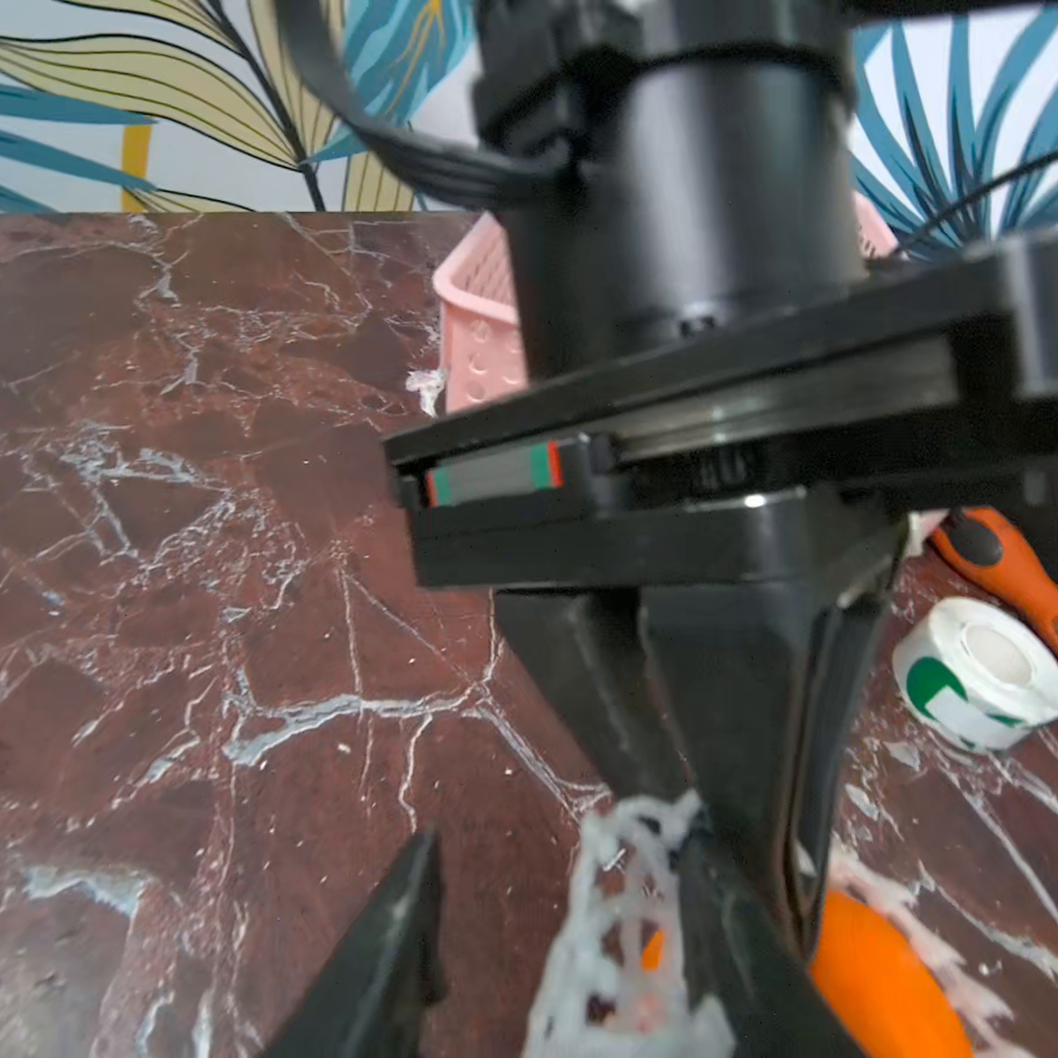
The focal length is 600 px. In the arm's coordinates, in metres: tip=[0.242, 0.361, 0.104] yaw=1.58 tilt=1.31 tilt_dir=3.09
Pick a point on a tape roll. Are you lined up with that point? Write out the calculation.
Tape roll: pixel (981, 681)
Where the gripper would land if it went straight down: (487, 1003)
Error right in the image ≈ 0.177 m
Error up in the image ≈ 0.095 m
Image right, in the arm's axes = (cos(yaw), sin(yaw)) = (cos(1.58), sin(1.58)) = (-0.009, 1.000)
Image up, in the arm's axes = (-sin(yaw), cos(yaw)) = (-1.000, -0.009)
Move = error right · image right + error up · image up = 0.177 · (-0.009, 1.000) + 0.095 · (-1.000, -0.009) = (-0.097, 0.176) m
New position = tip + move = (0.242, 0.361) + (-0.097, 0.176) = (0.145, 0.537) m
Length of the move = √((-0.097)² + 0.176²) = 0.201 m
Lined up (within 0.02 m)? 0.201 ≥ 0.02, so no
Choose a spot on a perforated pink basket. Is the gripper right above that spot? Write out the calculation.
Perforated pink basket: pixel (481, 358)
Where the gripper would land if it went straight down: (487, 1003)
Error right in the image ≈ -0.030 m
Error up in the image ≈ 0.199 m
Image right, in the arm's axes = (cos(yaw), sin(yaw)) = (cos(1.58), sin(1.58)) = (-0.009, 1.000)
Image up, in the arm's axes = (-sin(yaw), cos(yaw)) = (-1.000, -0.009)
Move = error right · image right + error up · image up = -0.030 · (-0.009, 1.000) + 0.199 · (-1.000, -0.009) = (-0.199, -0.032) m
New position = tip + move = (0.242, 0.361) + (-0.199, -0.032) = (0.043, 0.329) m
Length of the move = √((-0.199)² + (-0.032)²) = 0.202 m
Lined up (within 0.02 m)? 0.202 ≥ 0.02, so no
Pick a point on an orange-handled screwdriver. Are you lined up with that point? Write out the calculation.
Orange-handled screwdriver: pixel (981, 545)
Where the gripper would land if it went straight down: (487, 1003)
Error right in the image ≈ 0.227 m
Error up in the image ≈ 0.177 m
Image right, in the arm's axes = (cos(yaw), sin(yaw)) = (cos(1.58), sin(1.58)) = (-0.009, 1.000)
Image up, in the arm's axes = (-sin(yaw), cos(yaw)) = (-1.000, -0.009)
Move = error right · image right + error up · image up = 0.227 · (-0.009, 1.000) + 0.177 · (-1.000, -0.009) = (-0.179, 0.225) m
New position = tip + move = (0.242, 0.361) + (-0.179, 0.225) = (0.063, 0.586) m
Length of the move = √((-0.179)² + 0.225²) = 0.288 m
Lined up (within 0.02 m)? 0.288 ≥ 0.02, so no
